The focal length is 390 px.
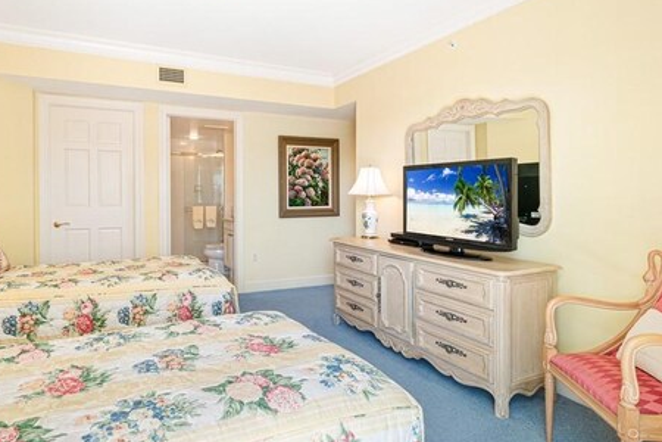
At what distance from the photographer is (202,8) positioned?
2.79 meters

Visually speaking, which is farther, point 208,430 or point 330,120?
point 330,120

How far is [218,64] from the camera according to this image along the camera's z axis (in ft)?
12.8

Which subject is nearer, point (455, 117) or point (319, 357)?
point (319, 357)

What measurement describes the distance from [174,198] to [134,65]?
279cm

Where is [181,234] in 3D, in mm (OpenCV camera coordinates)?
(-2467, 218, 6099)

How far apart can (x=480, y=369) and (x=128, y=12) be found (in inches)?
139

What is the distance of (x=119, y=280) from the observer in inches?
103

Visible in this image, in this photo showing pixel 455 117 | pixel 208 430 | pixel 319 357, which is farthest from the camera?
pixel 455 117

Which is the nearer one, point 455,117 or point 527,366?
point 527,366

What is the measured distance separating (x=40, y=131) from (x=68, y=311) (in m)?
2.24

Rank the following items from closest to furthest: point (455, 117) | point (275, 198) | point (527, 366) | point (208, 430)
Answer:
point (208, 430) → point (527, 366) → point (455, 117) → point (275, 198)

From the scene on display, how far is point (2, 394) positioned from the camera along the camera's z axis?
1.13 metres

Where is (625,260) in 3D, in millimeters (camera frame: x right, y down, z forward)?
(1611, 205, 2371)

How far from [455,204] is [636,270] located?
103 cm

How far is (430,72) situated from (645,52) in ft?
4.90

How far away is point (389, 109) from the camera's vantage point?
12.8ft

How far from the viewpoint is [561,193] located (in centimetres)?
264

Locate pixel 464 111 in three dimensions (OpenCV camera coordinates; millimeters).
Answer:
(1009, -861, 3108)

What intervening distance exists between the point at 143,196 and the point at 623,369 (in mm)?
4095

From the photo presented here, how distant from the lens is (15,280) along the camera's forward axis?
244 cm

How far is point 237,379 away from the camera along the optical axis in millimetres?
1297

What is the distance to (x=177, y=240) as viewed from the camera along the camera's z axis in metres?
6.06
